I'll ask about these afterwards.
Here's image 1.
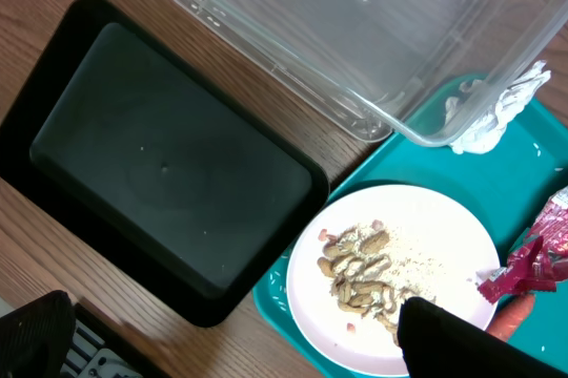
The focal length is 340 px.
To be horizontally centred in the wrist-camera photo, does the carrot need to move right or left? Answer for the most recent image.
Left.

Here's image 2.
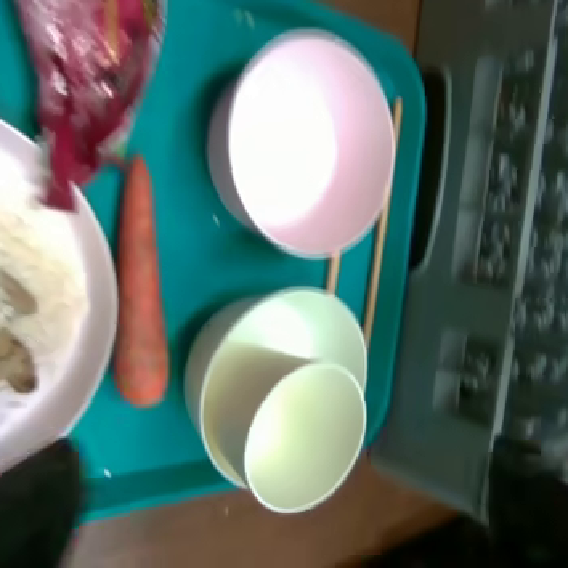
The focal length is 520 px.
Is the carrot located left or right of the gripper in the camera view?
Left.

